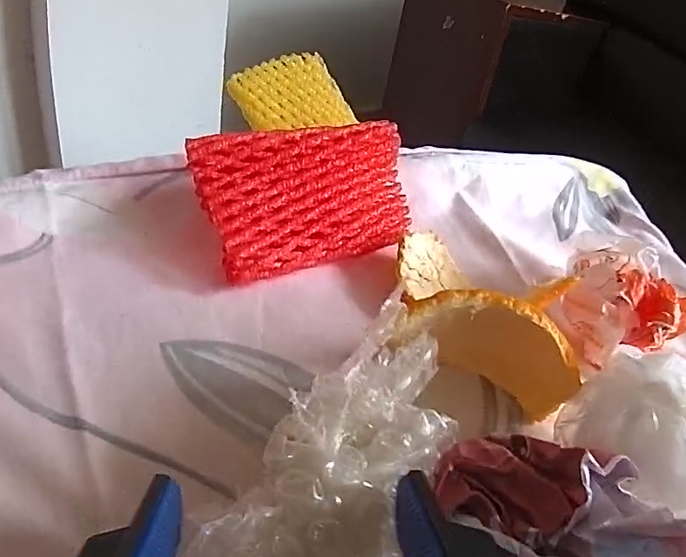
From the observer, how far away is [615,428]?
13.8 cm

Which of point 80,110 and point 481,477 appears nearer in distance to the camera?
point 481,477

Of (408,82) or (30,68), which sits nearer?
(30,68)

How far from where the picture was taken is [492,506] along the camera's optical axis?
0.435 feet

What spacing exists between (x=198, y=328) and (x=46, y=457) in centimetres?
7.3

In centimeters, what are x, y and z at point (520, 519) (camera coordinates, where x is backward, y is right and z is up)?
(-13.0, 5.0, -6.3)

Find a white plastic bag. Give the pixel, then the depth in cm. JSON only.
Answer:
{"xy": [653, 423], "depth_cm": 13.3}

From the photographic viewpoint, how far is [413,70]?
2.707 ft

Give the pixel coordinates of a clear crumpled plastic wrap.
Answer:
(339, 501)

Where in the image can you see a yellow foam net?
[287,92]

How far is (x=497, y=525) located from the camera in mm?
129

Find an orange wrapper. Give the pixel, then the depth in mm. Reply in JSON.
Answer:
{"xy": [642, 305], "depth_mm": 200}

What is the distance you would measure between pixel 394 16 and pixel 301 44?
301mm

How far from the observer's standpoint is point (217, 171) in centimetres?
20.8

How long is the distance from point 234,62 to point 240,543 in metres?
1.095

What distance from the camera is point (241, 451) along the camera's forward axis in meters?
0.157

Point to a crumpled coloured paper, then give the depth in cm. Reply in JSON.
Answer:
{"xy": [583, 519], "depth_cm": 12.2}

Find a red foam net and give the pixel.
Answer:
(296, 197)

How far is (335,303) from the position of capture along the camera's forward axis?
0.215 m

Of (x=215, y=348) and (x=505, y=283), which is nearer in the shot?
(x=215, y=348)

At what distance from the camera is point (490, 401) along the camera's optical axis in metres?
0.193

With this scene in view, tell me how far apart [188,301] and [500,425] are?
0.126m

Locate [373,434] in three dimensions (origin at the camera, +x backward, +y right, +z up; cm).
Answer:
(-13.5, 0.8, -4.0)
